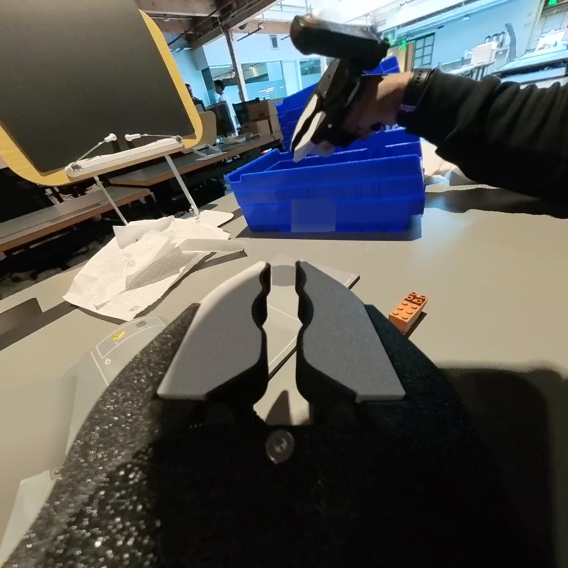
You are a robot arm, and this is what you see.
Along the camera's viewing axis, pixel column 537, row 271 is 23.5 cm out.
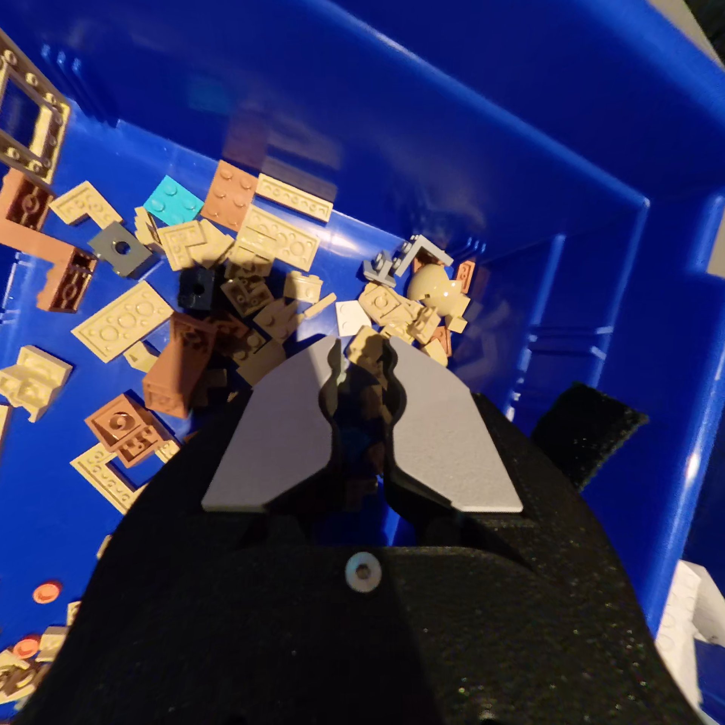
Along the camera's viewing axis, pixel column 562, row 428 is 8.5 cm out.
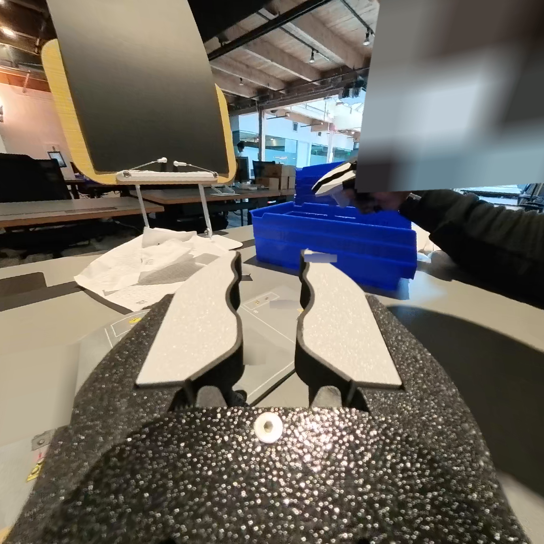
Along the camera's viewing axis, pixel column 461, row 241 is 42.1 cm out.
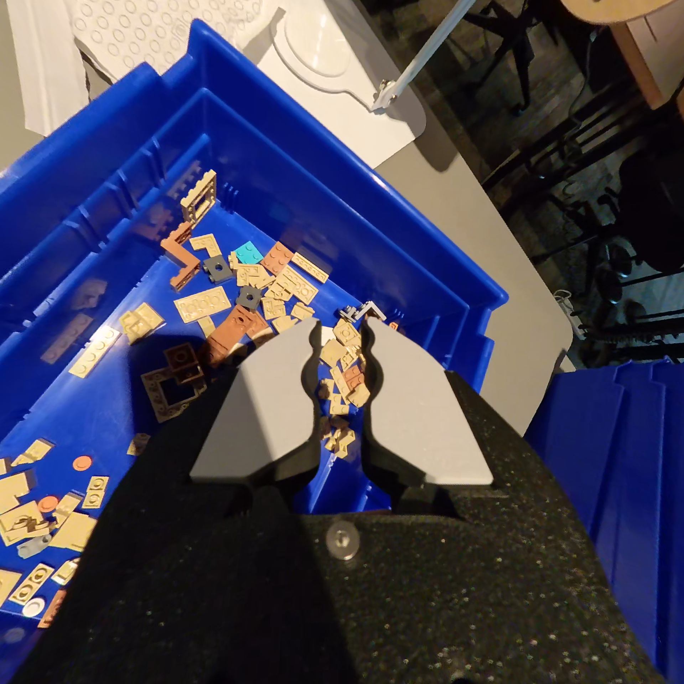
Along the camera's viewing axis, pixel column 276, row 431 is 7.3 cm out.
